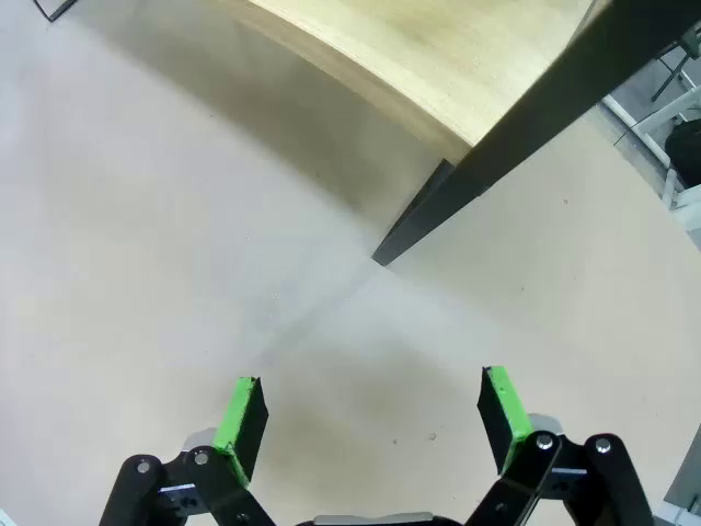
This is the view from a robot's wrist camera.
- Please verify whether the lens is less than 120 millimeters from the spot at (266, 393).
= no
- If I'm looking through this camera, how far away is the spot at (146, 50) (millimeters)?
= 264
- In this picture, how far from the camera is the spot at (674, 373) (millimeters)?
= 283
- What's the range from the camera to the spot at (248, 273) (millimeters)?
= 252
- From where this photo was taken, how far away is the spot at (234, 138) (millimeters)?
= 262
- please estimate depth for the spot at (554, 361)
Use millimeters.
= 268
- How far is the spot at (668, 372) from where the picture was taken (millimeters)?
= 282
- How much distance lies between the spot at (248, 273) and the spot at (554, 361), point to point (millimeters)?
= 234
